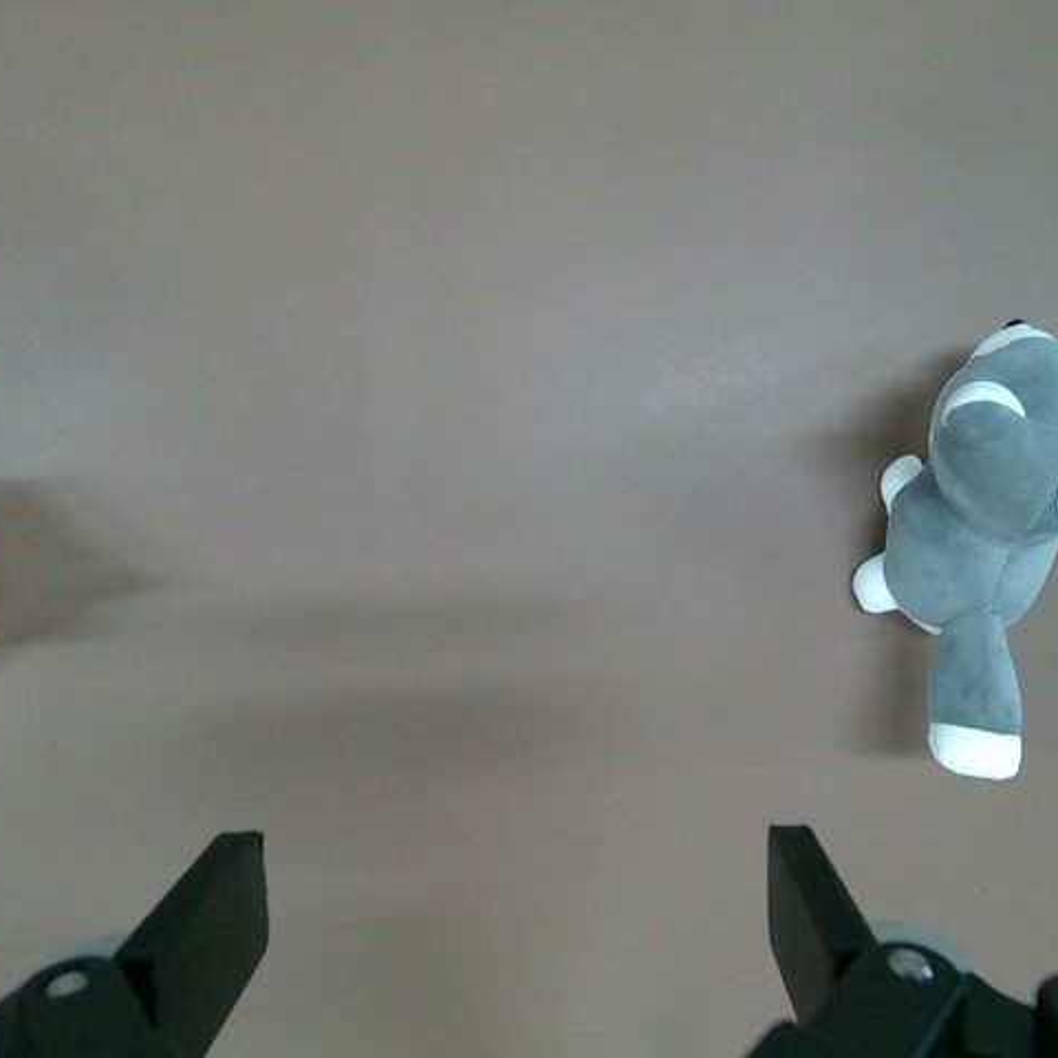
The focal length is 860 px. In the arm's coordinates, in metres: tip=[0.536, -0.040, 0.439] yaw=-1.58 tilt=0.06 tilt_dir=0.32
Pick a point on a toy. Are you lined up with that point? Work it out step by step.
Toy: pixel (1045, 435)
Going straight down, the gripper lands at: (566, 581)
Gap right in the image ≈ 0.260 m
Gap up in the image ≈ 0.090 m
Image right, in the arm's axes = (cos(yaw), sin(yaw)) = (cos(-1.58), sin(-1.58)) = (-0.009, -1.000)
Image up, in the arm's axes = (-sin(yaw), cos(yaw)) = (1.000, -0.009)
Move = gap right · image right + gap up · image up = 0.260 · (-0.009, -1.000) + 0.090 · (1.000, -0.009) = (0.088, -0.261) m
Target = tip + move = (0.536, -0.040) + (0.088, -0.261) = (0.624, -0.301) m
Distance to move = √(0.088² + (-0.261)²) = 0.275 m
Lined up (within 0.02 m)? 0.275 ≥ 0.02, so no
